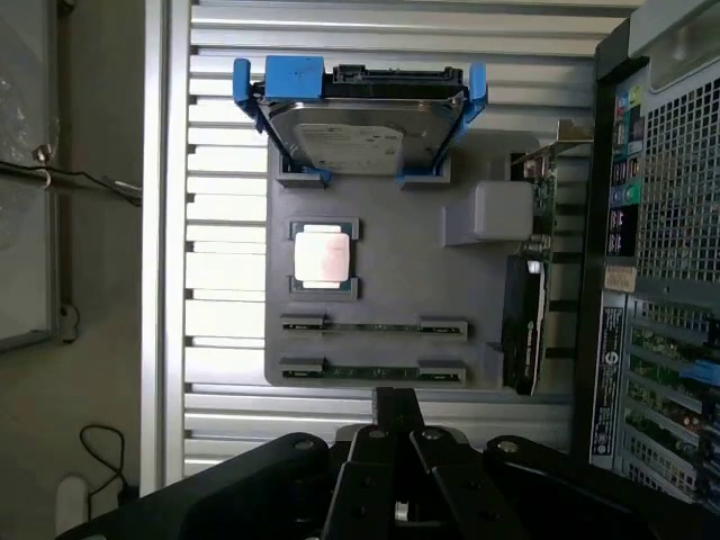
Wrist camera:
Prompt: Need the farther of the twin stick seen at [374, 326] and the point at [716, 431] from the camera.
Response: the twin stick seen at [374, 326]

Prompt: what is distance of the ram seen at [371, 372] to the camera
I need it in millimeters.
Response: 359 millimeters

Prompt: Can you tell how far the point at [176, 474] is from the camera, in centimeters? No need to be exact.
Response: 37 centimeters

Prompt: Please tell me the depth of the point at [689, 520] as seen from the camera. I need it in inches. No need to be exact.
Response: 3 inches

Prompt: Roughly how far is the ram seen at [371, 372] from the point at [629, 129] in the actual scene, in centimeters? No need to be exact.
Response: 26 centimeters

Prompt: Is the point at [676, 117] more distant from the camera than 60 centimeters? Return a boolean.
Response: false

